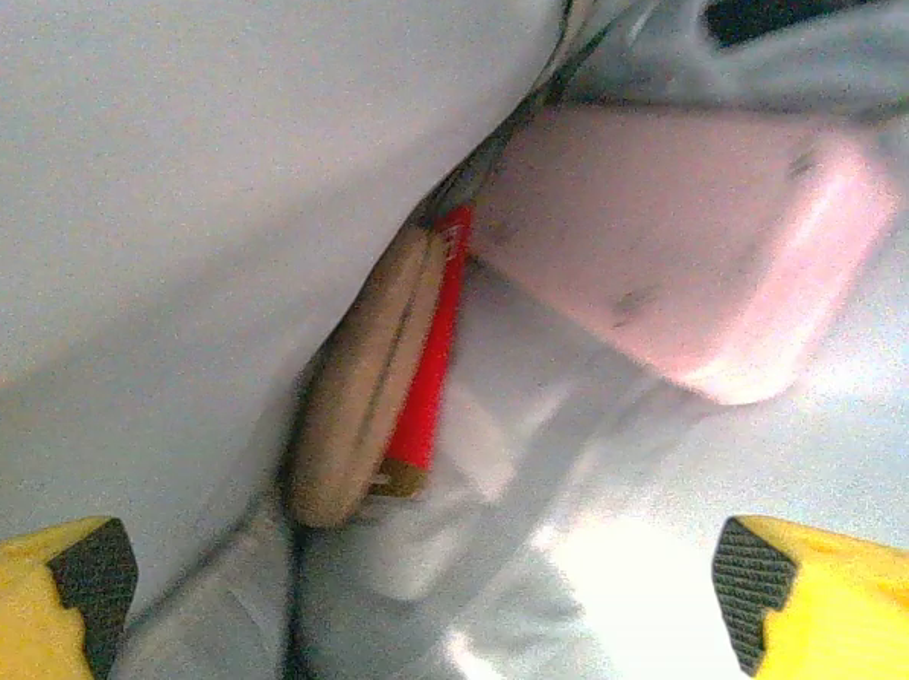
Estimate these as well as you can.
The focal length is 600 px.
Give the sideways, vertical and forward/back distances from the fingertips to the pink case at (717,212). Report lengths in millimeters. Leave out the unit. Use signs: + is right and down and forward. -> (115, -10, 158)
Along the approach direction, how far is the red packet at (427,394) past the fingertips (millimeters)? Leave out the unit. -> 199
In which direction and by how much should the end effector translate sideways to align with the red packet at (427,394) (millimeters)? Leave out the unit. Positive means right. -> 3
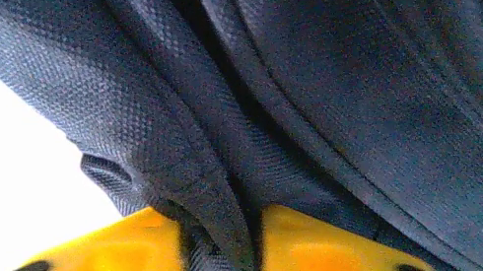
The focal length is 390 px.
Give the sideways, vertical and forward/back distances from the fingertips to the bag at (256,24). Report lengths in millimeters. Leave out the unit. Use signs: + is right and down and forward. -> (6, -50, 0)
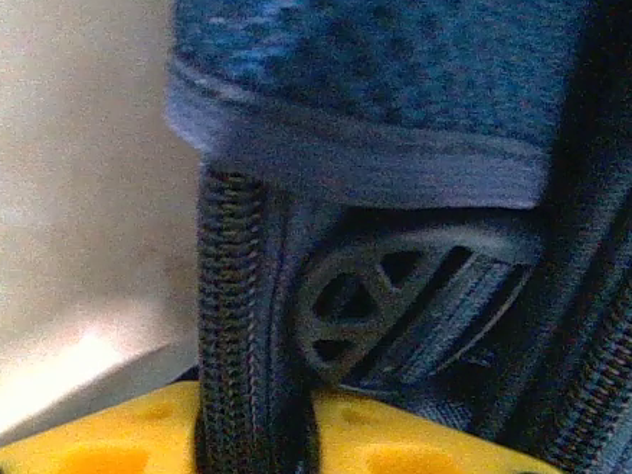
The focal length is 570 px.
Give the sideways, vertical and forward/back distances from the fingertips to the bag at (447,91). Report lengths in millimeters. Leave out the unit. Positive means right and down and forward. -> (23, -54, -1)
